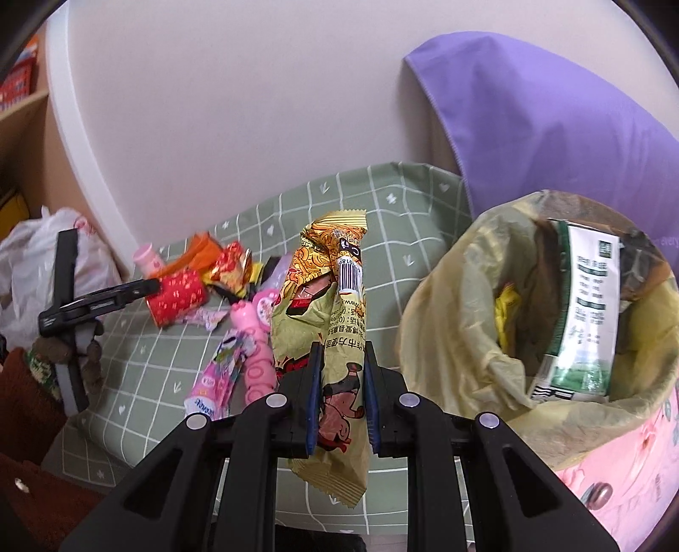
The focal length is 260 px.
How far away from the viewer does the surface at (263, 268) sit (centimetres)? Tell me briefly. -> From the viewpoint of this photo, the surface at (263, 268) is 35.5 cm away.
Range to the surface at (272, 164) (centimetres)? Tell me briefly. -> In this image, the depth of the surface at (272, 164) is roughly 37.1 cm.
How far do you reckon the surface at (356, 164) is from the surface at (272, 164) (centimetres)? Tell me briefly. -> As the crow flies, the surface at (356, 164) to the surface at (272, 164) is 13.0 cm.
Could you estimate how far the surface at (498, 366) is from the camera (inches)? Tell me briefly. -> The z-distance from the camera to the surface at (498, 366) is 5.1 in.
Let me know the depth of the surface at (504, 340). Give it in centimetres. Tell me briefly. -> From the viewpoint of this photo, the surface at (504, 340) is 22.2 cm away.
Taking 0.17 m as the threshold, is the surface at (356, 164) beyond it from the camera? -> yep
